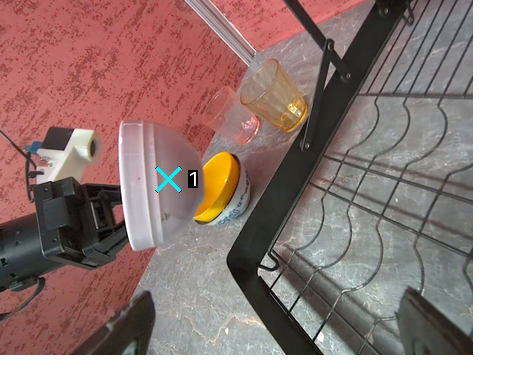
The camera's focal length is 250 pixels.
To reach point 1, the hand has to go left.
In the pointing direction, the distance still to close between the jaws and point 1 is 13 cm.
